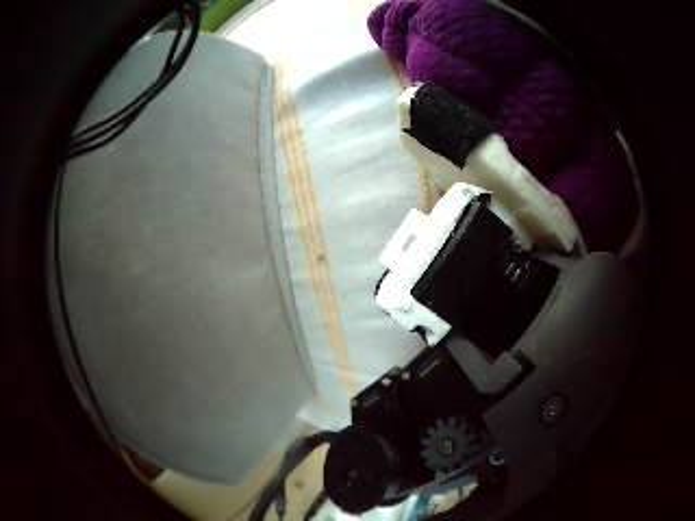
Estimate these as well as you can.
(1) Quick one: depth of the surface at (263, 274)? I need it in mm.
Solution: Roughly 93 millimetres.
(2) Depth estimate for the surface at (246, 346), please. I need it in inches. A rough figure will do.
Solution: 3 inches from the camera.
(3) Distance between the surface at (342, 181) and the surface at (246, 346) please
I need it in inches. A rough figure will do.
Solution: Best guess: 4 inches.
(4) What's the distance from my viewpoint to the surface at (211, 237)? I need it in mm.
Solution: 61 millimetres or so.
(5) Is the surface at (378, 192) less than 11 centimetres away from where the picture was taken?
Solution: yes
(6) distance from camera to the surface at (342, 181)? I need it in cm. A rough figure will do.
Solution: Its depth is about 7 centimetres.
